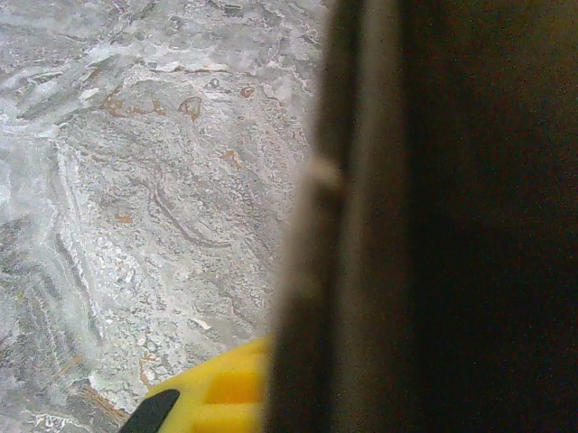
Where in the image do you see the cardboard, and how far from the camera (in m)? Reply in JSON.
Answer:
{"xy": [433, 216], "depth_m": 0.182}

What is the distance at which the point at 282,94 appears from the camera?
0.213 m

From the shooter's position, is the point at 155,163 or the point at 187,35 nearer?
the point at 155,163

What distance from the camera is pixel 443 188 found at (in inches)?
7.39

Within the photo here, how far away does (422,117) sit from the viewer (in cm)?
20.7

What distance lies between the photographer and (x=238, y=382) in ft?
0.233

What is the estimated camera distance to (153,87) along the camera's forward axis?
0.210 m

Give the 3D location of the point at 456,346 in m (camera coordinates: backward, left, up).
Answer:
(-0.158, -0.073, -0.058)

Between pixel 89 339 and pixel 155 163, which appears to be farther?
pixel 155 163

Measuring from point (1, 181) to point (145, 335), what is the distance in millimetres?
114

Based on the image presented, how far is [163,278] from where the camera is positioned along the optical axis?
166 millimetres

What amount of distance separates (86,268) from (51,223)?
1.24 inches

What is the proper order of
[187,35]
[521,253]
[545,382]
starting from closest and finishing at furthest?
[545,382]
[521,253]
[187,35]

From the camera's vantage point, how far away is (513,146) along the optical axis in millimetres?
199

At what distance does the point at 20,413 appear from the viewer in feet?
0.465

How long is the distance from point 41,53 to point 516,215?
29.2 cm

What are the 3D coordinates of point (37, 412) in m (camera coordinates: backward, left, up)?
(-0.142, 0.104, -0.079)

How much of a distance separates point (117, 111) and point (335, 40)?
0.144 metres
